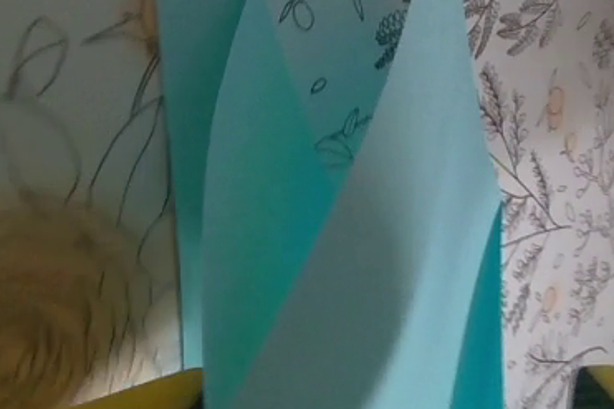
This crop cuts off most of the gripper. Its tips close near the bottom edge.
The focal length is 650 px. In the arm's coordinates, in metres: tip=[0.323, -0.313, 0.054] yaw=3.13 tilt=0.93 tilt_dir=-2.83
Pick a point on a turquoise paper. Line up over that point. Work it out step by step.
Turquoise paper: pixel (285, 250)
Going straight down, the gripper lands at: (239, 326)
Gap right in the picture ≈ 0.005 m
Gap up in the picture ≈ 0.015 m
Picture right, in the arm's axes = (cos(yaw), sin(yaw)) = (cos(3.13), sin(3.13)) = (-1.000, 0.012)
Picture up, in the arm's axes = (-sin(yaw), cos(yaw)) = (-0.012, -1.000)
Move = gap right × picture right + gap up × picture up = 0.005 × (-1.000, 0.012) + 0.015 × (-0.012, -1.000) = (-0.005, -0.015) m
Target = tip + move = (0.323, -0.313) + (-0.005, -0.015) = (0.318, -0.328) m
Distance to move = √((-0.005)² + (-0.015)²) = 0.016 m
Lined up already (within 0.02 m)? 0.016 < 0.02, so yes
